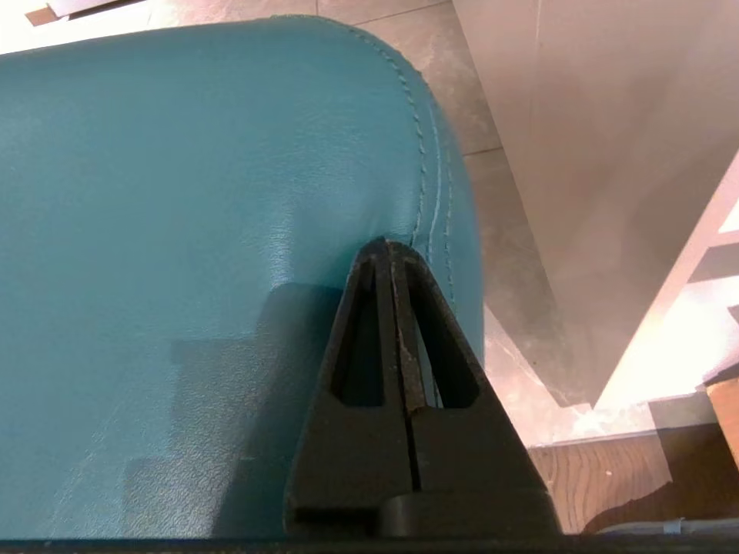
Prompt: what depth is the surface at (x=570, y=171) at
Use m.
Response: Approximately 0.636 m.

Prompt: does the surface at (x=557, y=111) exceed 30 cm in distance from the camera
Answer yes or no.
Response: Yes.

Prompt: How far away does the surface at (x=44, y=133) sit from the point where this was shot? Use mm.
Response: Around 182 mm.

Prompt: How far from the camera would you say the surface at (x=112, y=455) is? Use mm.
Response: Depth: 152 mm.

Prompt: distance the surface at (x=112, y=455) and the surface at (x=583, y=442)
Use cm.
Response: It's about 69.4 cm.

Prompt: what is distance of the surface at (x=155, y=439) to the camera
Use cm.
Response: About 15.0 cm.

